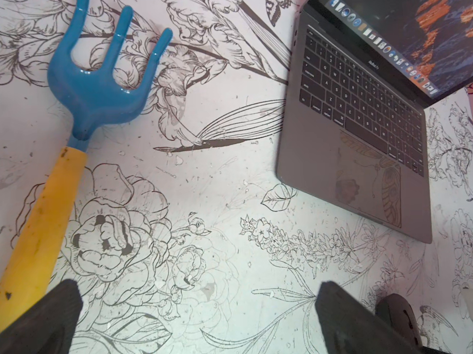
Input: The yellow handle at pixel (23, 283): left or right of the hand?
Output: It's left for the yellow handle.
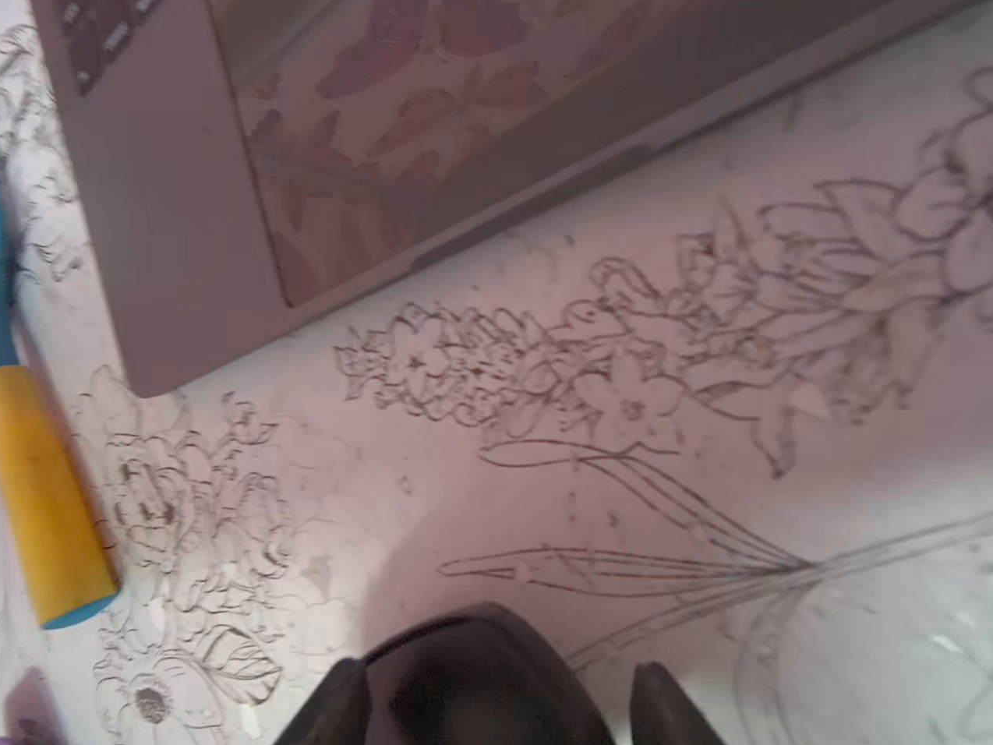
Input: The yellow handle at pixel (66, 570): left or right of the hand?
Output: It's left for the yellow handle.
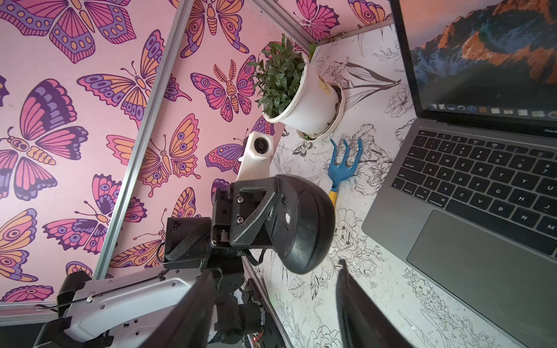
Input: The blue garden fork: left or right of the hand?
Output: It's right for the blue garden fork.
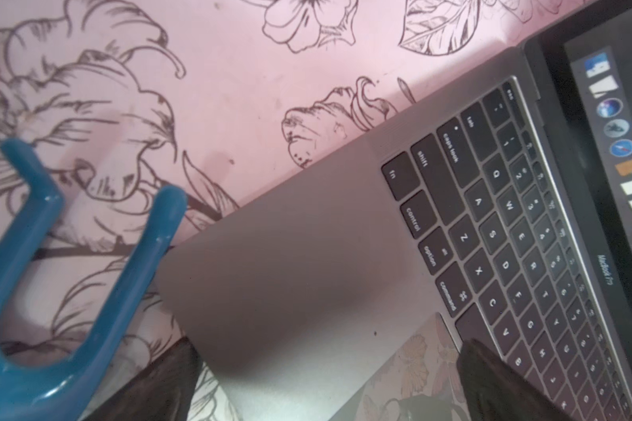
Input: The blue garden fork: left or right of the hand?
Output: It's left for the blue garden fork.
